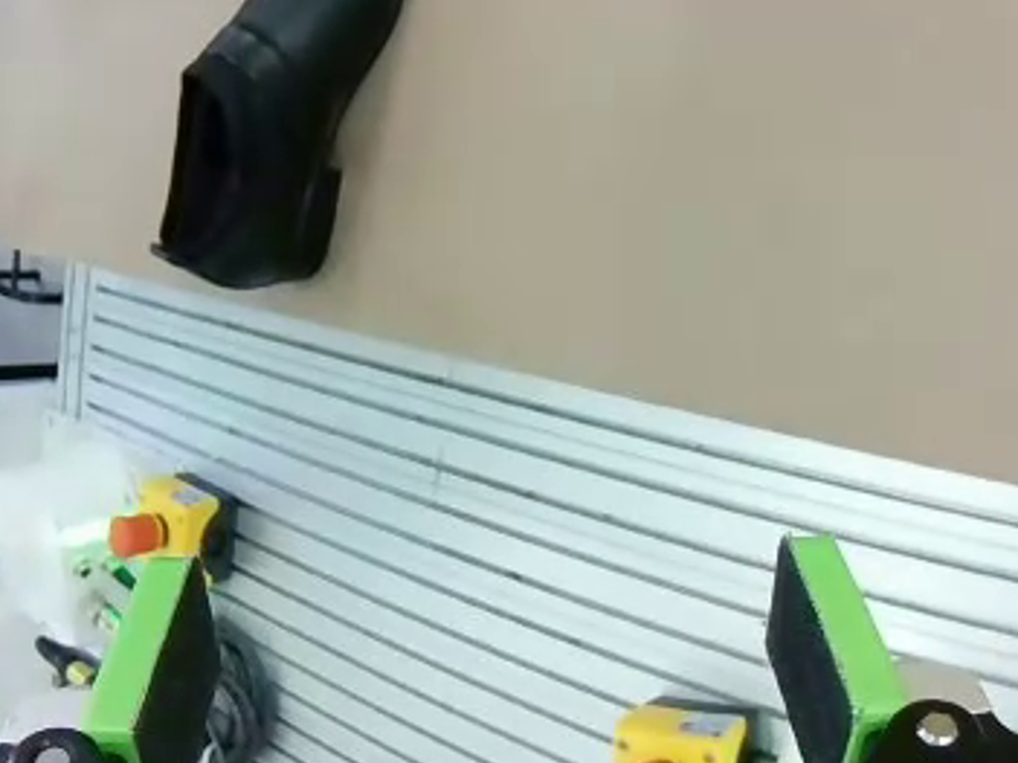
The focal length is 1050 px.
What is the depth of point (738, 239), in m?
0.47
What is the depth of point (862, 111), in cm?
42.8
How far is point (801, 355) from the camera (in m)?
0.45
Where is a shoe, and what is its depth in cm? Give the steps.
Position in the image: (253, 198)
Opposite edges: (217, 33), (364, 77)
Span in the image = √((364 − 217)² + (77 − 33)²) = 153 px
True span ≈ 8.6 cm
Depth = focal length × true span ÷ span in the image = 1050 × 8.6 ÷ 153 = 59.0 cm
